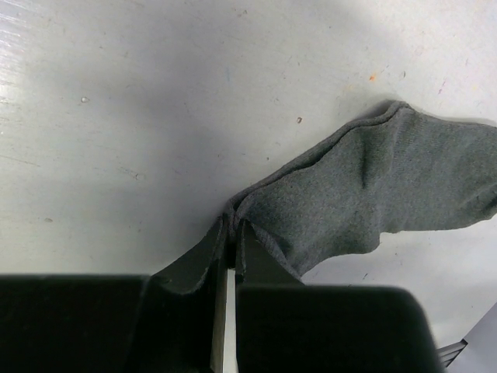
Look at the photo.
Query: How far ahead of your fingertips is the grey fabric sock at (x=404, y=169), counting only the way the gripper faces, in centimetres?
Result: Approximately 5.2 centimetres
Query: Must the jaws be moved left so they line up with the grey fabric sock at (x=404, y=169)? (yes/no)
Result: No
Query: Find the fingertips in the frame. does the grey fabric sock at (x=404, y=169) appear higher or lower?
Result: Higher
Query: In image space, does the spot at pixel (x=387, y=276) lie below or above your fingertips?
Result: Below
